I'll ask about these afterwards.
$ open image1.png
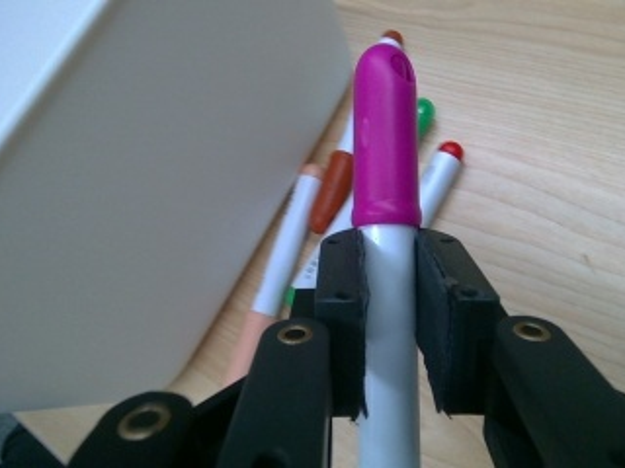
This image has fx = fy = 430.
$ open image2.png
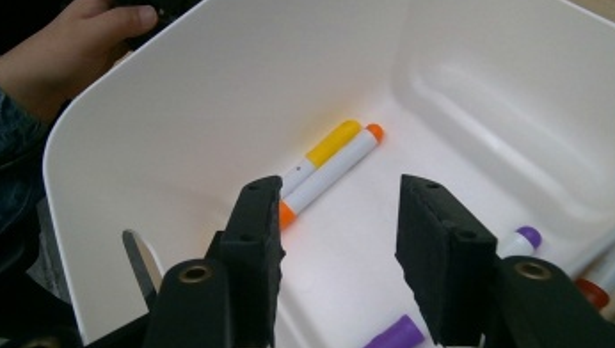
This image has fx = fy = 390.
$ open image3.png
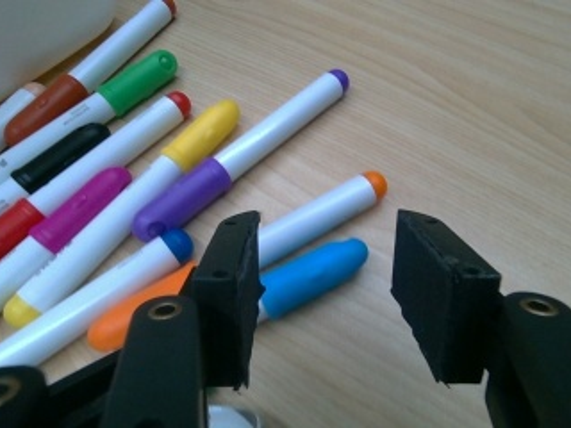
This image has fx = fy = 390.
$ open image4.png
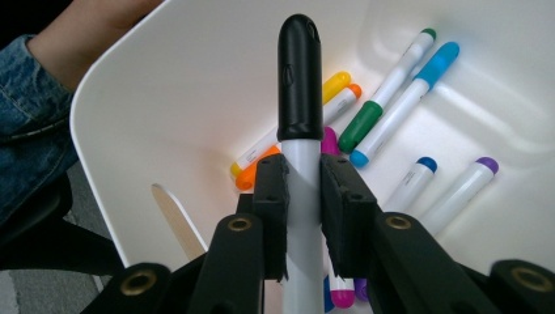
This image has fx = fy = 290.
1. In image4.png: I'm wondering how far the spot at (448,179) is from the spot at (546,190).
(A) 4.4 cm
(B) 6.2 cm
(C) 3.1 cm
B
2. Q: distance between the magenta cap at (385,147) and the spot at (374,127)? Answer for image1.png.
0.5 cm
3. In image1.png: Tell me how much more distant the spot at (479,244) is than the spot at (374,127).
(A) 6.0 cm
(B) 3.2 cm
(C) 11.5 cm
C
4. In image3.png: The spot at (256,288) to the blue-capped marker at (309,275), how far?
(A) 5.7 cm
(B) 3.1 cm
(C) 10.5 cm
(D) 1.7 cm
A
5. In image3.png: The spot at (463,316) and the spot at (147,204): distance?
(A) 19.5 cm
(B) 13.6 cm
B
